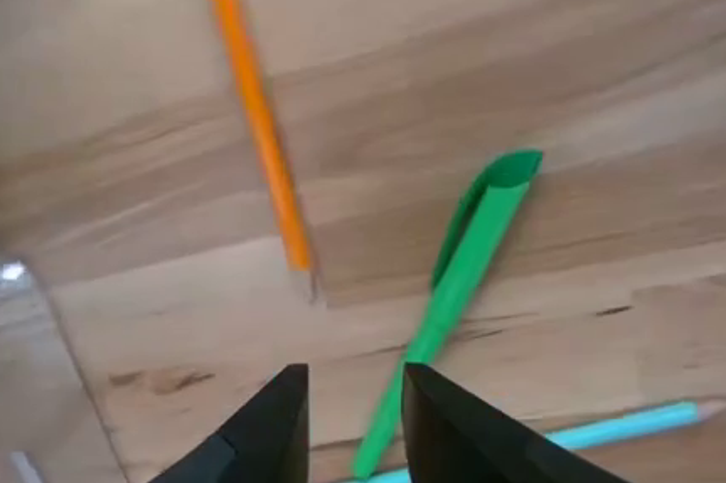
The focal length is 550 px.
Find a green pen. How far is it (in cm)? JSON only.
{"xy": [492, 199], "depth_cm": 17.1}
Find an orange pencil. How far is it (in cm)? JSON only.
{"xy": [250, 81], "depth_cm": 18.1}
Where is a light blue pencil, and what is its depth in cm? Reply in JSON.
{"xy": [645, 423], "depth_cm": 18.9}
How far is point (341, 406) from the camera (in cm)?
22.4
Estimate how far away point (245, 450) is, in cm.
6.9
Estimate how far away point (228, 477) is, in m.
0.06
